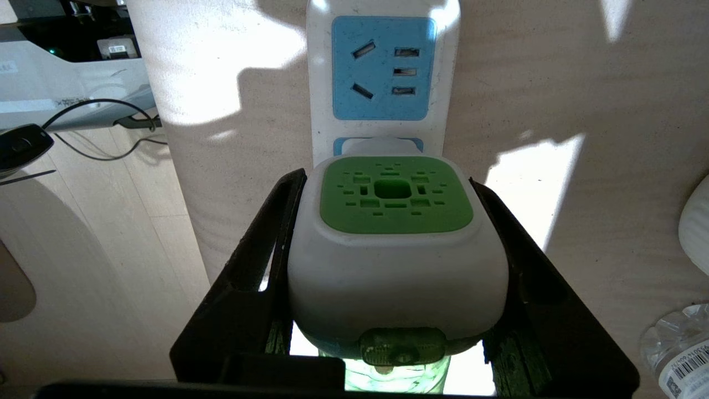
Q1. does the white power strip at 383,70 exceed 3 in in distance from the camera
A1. yes

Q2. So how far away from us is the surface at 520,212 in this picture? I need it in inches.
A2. 7

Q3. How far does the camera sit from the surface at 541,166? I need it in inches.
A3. 7

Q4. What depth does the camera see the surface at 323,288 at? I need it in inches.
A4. 3

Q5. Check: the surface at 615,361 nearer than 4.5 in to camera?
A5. yes

